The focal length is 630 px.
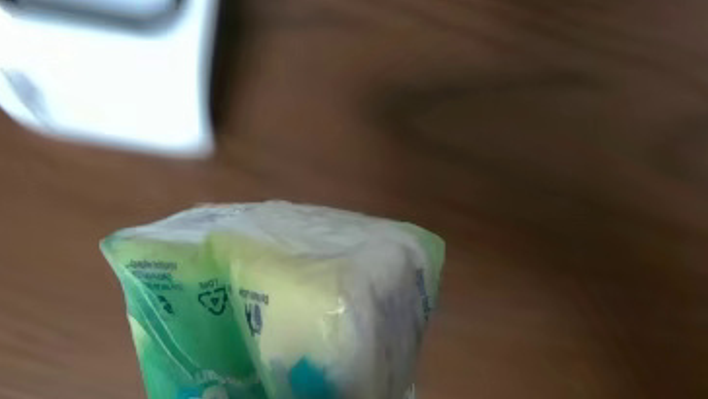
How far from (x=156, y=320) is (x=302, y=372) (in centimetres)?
3.1

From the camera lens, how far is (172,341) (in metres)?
0.096

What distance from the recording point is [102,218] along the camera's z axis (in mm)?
265

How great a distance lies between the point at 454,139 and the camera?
0.290 metres

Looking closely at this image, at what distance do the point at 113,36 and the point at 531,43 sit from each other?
189 mm

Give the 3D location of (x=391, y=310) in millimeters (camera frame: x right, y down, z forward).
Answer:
(5, 15, 85)

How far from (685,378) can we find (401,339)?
0.237 m

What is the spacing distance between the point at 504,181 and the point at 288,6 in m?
0.128

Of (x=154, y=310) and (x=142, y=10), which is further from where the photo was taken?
(x=142, y=10)

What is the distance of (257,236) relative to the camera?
93mm

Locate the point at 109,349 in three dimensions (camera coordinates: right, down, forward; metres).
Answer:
(-0.101, 0.062, 0.252)

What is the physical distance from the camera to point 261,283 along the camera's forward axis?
81 mm

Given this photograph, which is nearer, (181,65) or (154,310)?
(154,310)

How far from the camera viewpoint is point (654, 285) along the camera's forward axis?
282 millimetres

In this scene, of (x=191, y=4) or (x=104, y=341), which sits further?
(x=104, y=341)

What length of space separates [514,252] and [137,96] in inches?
6.67

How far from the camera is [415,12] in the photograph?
304 mm

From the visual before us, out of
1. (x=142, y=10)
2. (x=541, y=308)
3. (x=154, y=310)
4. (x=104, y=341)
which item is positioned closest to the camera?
(x=154, y=310)

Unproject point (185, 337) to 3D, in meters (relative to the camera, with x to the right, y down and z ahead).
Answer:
(-0.026, 0.021, 0.095)

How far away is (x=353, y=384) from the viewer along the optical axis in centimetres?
7.6

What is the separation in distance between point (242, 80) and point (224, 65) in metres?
0.011

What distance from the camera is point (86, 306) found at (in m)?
0.255

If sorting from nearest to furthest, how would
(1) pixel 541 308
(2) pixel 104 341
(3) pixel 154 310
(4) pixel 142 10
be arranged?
(3) pixel 154 310
(4) pixel 142 10
(2) pixel 104 341
(1) pixel 541 308
